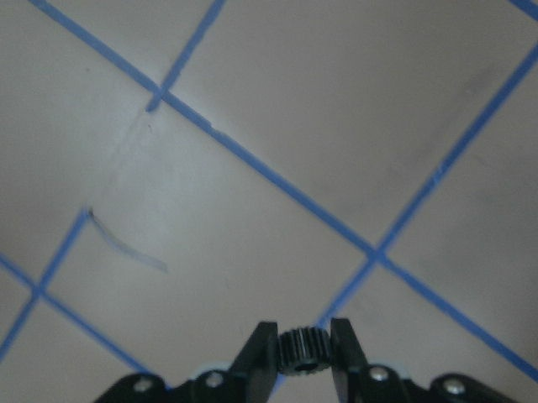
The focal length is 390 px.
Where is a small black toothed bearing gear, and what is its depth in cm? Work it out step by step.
Position in the image: (305, 354)
Edges: (305, 327), (305, 374)
Apparent size = 374 − 327 = 47 px
Real size ≈ 1.6 cm
Depth = focal length × real size ÷ apparent size = 390 × 1.6 ÷ 47 = 13.3 cm
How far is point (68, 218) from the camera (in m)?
0.394
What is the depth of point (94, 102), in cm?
37.4
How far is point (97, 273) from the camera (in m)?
0.399
